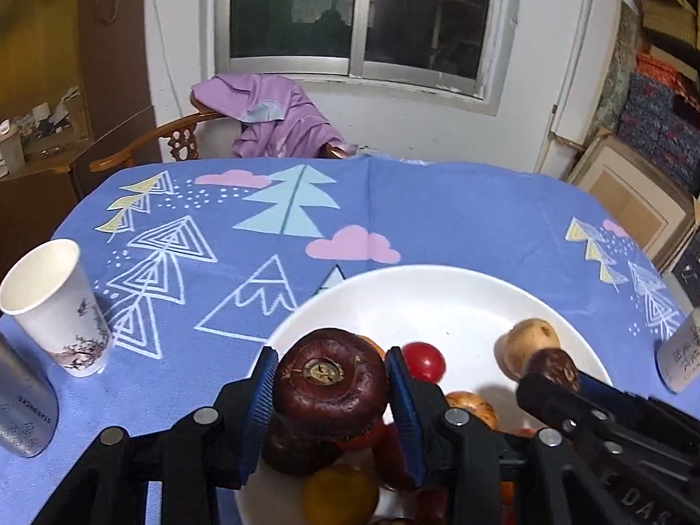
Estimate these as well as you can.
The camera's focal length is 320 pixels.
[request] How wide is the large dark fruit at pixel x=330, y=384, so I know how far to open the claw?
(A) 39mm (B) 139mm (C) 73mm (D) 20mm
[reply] (A)
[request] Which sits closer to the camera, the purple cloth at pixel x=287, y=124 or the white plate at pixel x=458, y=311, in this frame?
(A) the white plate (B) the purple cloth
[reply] (A)
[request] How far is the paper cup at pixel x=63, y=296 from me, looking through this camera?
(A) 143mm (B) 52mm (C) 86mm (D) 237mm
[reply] (A)
